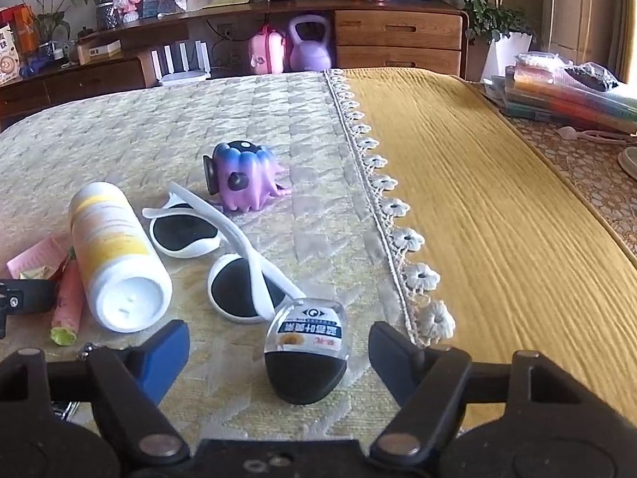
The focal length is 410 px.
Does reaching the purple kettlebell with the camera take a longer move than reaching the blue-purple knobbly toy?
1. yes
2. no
1
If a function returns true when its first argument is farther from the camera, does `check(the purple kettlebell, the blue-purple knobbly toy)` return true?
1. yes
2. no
1
